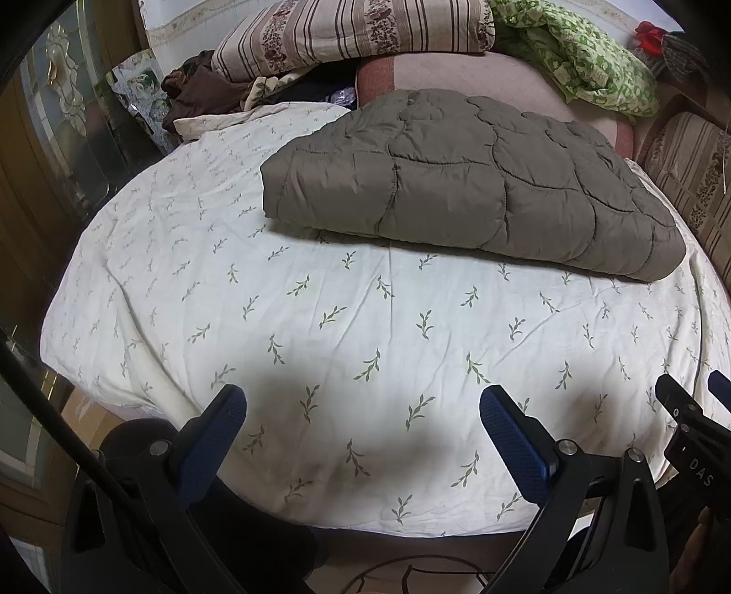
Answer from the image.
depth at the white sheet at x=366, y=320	0.222 m
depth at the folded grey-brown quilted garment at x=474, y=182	0.202 m
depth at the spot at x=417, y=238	0.246 m
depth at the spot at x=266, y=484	0.162 m
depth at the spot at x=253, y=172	0.405 m
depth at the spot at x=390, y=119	0.271 m
